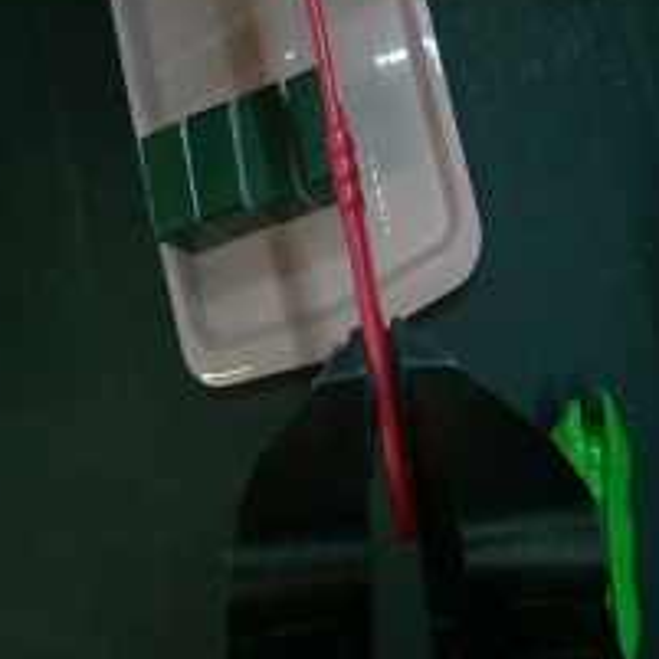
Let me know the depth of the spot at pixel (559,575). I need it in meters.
0.070
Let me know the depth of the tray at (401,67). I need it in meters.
0.266
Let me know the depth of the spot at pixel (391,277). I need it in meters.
0.255
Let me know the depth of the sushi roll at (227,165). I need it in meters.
0.232
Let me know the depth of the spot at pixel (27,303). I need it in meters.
0.296
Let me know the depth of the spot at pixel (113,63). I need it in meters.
0.298
